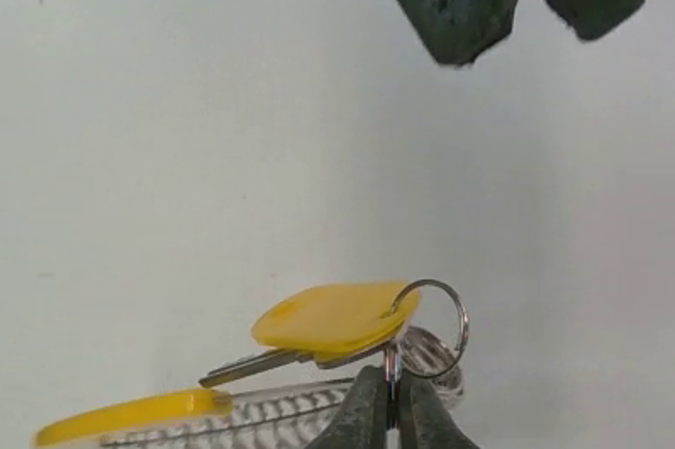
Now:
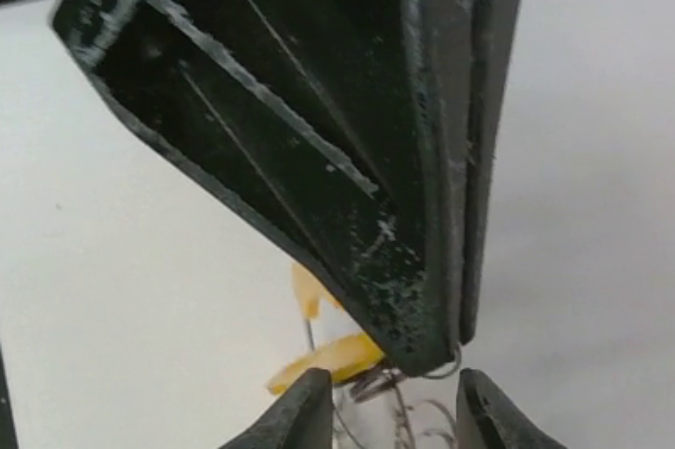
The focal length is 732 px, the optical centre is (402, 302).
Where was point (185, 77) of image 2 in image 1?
moved
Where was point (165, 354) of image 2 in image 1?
[103, 174]
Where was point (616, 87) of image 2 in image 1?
[579, 88]
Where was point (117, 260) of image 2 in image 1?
[84, 72]
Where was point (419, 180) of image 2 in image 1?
moved
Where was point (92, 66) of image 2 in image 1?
moved
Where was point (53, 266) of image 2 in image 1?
[19, 55]
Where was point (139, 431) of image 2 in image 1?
[58, 235]
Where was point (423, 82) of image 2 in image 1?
moved
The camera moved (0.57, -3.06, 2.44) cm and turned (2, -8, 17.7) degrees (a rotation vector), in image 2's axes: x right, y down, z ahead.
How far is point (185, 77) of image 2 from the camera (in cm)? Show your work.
Same point in image 1: it moved, so can't triangulate
Estimated depth: about 12.4 cm
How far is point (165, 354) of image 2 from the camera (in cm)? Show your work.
Same point in image 1: (103, 174)
Lens distortion: small
With the camera's turn undone = (103, 174) rotated by (-2, 8, -17.7) degrees = (197, 282)
Shift in y = 282 - 354 = -72 px
Pixels from centre = 282 - 302 = -20 px
Depth = (focal length * move down - pixels from centre * move ahead) / shift = (732 * (-3.06) - (-20) * 2.44) / (-72) = (-2239.92 - (-48.8)) / (-72) = -2191.12 / (-72) = 30.4 cm
